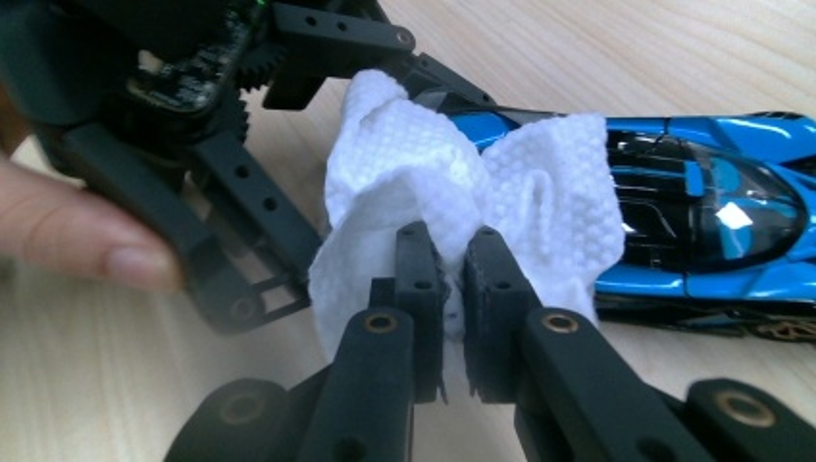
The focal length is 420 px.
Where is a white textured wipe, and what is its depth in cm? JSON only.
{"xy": [408, 174], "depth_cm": 8.8}
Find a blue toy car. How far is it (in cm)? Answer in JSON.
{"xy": [713, 274], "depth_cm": 11.0}
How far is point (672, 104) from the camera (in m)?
0.16
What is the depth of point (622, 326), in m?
0.13
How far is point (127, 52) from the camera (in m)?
0.09
